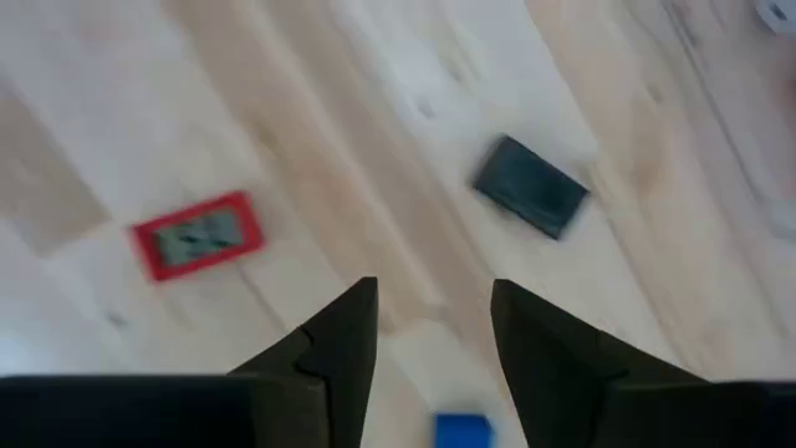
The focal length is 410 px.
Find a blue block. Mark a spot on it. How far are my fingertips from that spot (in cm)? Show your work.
Where the fingertips would meet: at (438, 295), depth ≈ 10.9 cm
Blue block: at (463, 429), depth ≈ 24.5 cm
Ahead = object depth − fingertip depth = 24.5 − 10.9 = 13.6 cm
Right of the fingertips ≈ 2.8 cm
Down from the fingertips ≈ 10.5 cm
Distance = √(ahead² + right² + down²) = √(13.6² + 2.8² + 10.5²) = 17.4 cm
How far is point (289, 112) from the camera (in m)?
0.224
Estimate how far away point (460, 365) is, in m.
0.250
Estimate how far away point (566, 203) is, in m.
0.227
